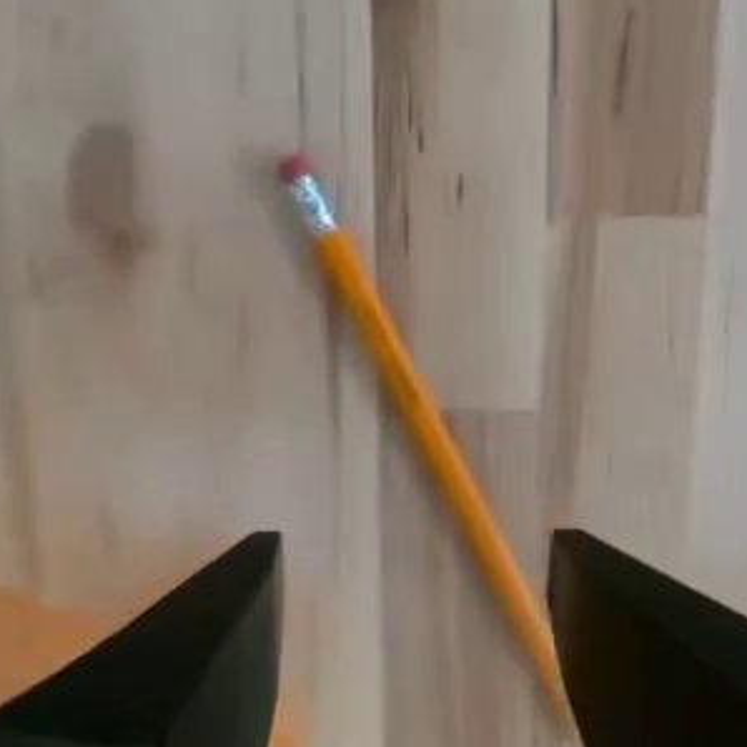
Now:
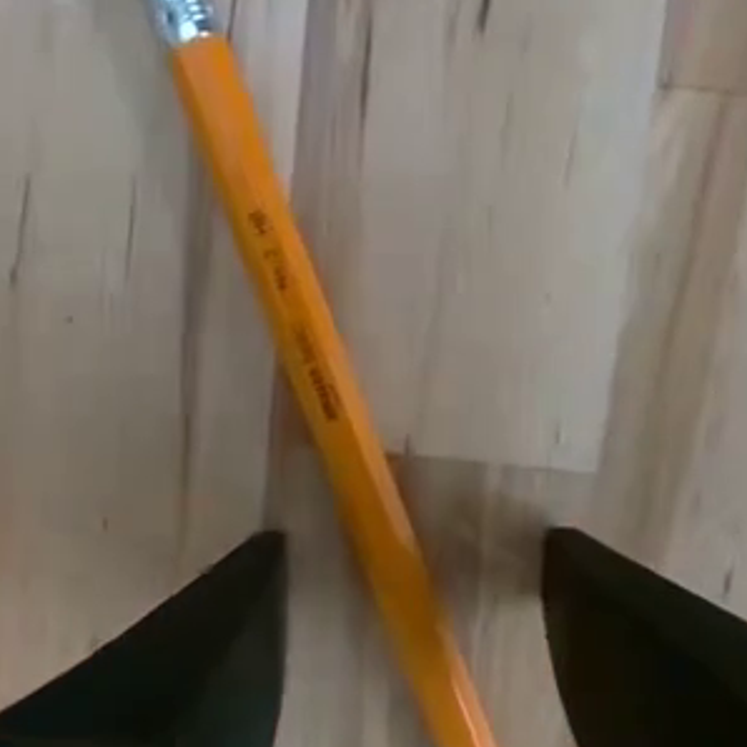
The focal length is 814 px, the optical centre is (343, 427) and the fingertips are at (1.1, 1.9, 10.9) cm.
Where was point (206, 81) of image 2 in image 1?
[338, 248]
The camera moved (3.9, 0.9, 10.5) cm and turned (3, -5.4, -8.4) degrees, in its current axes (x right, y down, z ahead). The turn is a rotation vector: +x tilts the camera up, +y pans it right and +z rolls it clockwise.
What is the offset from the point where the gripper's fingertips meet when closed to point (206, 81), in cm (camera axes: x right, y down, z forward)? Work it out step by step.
In image 1: (338, 248)
Lens distortion: small
Without the rotation = (338, 248) rotated by (-3, 5.4, 8.4) degrees = (437, 298)
Shift in x = 437 - 206 = 231 px
Pixels from centre = 437 - 343 = 94 px
Depth = (focal length * move right - pixels from centre * move ahead) / shift = (814 * 3.9 - 94 * 10.5) / 231 = (3174.6 - 987) / 231 = 2187.6 / 231 = 9.5 cm
Right of the camera = (x - centre x) * depth / focal length = (206 - 343) * 9.5 / 814 = -1.6 cm
Down from the camera = (y - centre y) * depth / focal length = (81 - 427) * 9.5 / 814 = -4.0 cm
From the fingertips = (right, down, depth) - fingertips = (-1.6, -4.0, 9.5) - (1.1, 1.9, 10.9) = (-2.7, -5.9, -1.4) cm
Is that point where the fingertips would close? no
